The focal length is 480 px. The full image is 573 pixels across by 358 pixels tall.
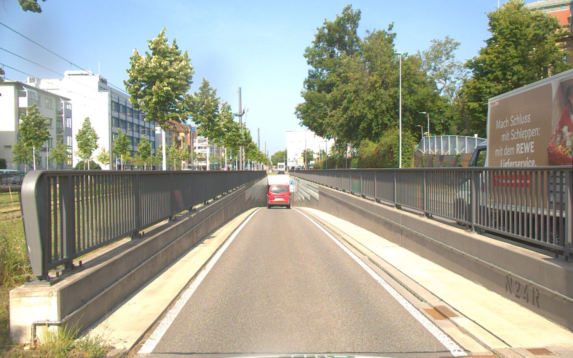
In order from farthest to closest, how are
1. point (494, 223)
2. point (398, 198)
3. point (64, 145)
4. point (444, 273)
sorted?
point (64, 145) → point (398, 198) → point (444, 273) → point (494, 223)

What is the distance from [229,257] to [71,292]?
211 inches

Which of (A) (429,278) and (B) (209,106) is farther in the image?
(B) (209,106)

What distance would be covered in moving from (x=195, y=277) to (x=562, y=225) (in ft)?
16.8

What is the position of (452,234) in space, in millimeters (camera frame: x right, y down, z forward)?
(2731, 942, 8156)

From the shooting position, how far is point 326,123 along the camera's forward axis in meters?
63.8

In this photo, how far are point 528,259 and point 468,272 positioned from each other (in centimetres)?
188

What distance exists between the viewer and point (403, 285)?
7.26m

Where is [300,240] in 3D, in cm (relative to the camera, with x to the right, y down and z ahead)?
(26, 161, 1264)

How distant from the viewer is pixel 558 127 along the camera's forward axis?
784cm

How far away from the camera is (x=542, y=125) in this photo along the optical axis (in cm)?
837

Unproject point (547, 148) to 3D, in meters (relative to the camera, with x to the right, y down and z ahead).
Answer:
(4.35, -0.45, 8.18)

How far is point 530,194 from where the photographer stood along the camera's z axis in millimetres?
6123

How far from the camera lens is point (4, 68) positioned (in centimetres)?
612

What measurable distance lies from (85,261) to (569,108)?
7.32m

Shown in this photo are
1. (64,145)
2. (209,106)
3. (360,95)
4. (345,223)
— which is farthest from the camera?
(64,145)

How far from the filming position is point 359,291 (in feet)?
22.0

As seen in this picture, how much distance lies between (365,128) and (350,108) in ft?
15.6

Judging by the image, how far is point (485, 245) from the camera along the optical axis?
6.89 metres

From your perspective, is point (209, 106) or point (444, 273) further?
point (209, 106)

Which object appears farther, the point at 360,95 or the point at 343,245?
the point at 360,95

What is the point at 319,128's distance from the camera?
74262 millimetres

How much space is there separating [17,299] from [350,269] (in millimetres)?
5213
